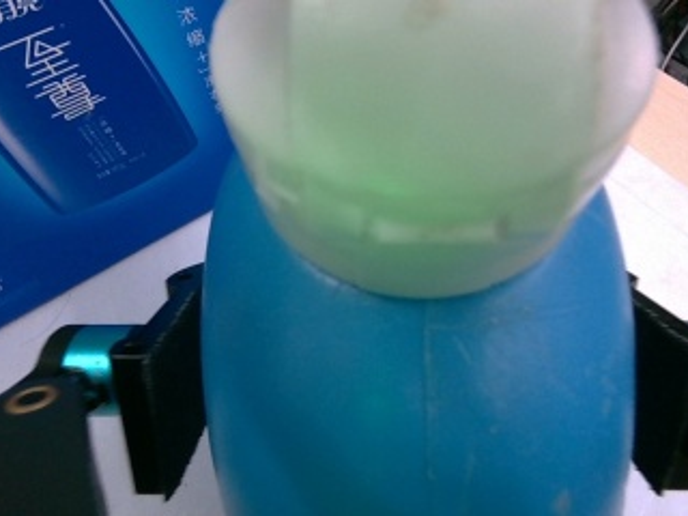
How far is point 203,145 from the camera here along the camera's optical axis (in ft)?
0.720

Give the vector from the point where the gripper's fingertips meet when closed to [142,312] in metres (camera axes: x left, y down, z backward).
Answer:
(0.109, 0.021, -0.119)

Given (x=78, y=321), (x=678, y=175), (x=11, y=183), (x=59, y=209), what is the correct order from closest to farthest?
(x=11, y=183) < (x=59, y=209) < (x=78, y=321) < (x=678, y=175)

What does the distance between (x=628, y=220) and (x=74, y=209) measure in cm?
26.9

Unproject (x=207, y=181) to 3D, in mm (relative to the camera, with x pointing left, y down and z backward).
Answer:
(70, -39, -239)

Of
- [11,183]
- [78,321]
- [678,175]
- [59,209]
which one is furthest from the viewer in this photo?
[678,175]

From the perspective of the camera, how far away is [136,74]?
0.175 m

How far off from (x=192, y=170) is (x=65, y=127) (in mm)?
62

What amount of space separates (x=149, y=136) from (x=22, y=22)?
6.1 centimetres

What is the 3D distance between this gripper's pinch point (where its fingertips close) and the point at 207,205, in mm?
167

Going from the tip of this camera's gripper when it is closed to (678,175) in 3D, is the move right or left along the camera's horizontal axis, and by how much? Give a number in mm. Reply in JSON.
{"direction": "right", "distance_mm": 184}

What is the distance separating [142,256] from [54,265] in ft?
0.134

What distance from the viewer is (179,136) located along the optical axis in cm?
20.8

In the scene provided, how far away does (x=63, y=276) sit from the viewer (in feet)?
0.752

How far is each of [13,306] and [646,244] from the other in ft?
1.032

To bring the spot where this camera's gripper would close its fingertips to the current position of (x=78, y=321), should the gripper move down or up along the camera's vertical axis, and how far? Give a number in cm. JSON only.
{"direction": "down", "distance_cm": 2.5}

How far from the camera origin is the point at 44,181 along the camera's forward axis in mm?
186

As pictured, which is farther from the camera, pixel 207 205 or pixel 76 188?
pixel 207 205

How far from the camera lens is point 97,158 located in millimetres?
192

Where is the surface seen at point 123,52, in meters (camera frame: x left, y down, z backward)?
(0.079, -0.074, -0.167)

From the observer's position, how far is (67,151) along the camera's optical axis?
0.183 meters

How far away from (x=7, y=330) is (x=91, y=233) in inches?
2.74

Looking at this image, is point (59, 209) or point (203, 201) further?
point (203, 201)

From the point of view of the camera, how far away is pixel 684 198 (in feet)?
0.807

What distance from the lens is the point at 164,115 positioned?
0.640 feet

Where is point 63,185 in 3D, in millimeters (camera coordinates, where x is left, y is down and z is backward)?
(116, -30, -192)
